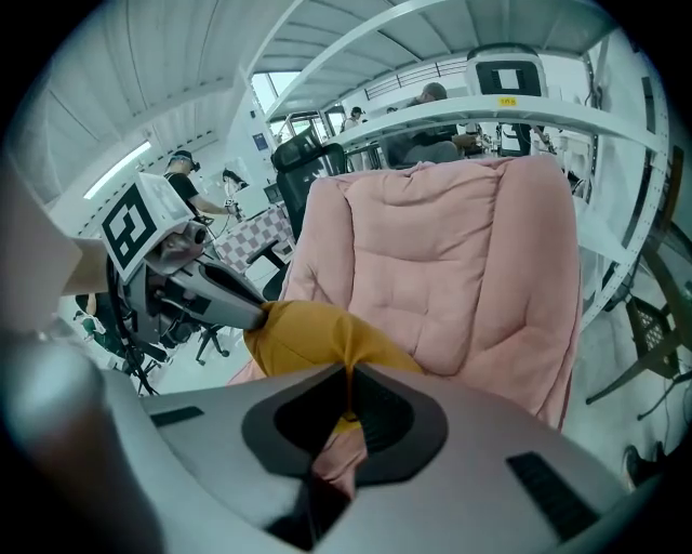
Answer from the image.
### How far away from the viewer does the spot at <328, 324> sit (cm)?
13 cm

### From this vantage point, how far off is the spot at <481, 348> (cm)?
26 cm

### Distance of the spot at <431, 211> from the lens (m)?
0.31 m

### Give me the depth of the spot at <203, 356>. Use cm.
130 cm

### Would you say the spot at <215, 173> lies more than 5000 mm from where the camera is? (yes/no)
No

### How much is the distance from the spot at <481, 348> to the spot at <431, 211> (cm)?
30 cm

